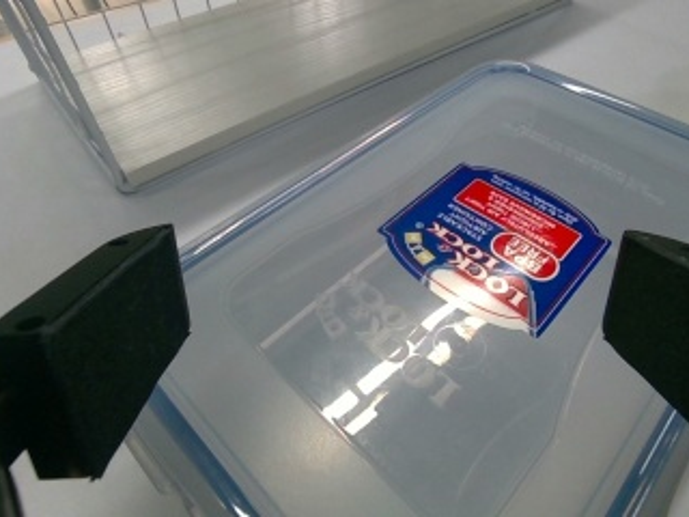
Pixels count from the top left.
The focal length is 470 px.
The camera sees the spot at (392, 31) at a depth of thirty-four centimetres.
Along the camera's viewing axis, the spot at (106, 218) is twenty-four centimetres out.
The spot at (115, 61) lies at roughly thirty-two centimetres from the camera.
